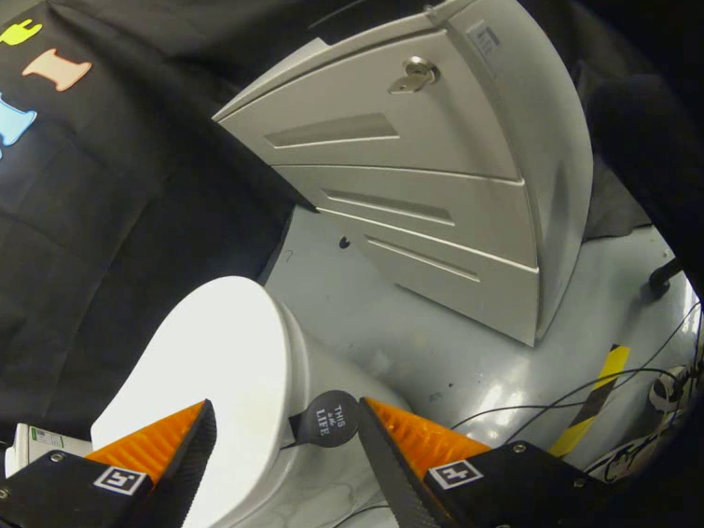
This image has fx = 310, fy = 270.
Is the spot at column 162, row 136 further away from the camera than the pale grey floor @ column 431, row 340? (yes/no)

yes

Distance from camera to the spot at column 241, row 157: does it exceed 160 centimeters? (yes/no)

no

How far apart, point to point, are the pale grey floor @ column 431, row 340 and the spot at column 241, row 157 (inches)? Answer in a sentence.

Measured point to point, the pale grey floor @ column 431, row 340 and the spot at column 241, row 157 are 34.8 inches apart.

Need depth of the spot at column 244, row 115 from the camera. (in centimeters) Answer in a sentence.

The range from the camera to the spot at column 244, row 115 is 26.5 centimeters.

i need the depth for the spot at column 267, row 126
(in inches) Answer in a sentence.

The range from the camera to the spot at column 267, row 126 is 10.7 inches.

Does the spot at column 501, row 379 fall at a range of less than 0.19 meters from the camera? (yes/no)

no

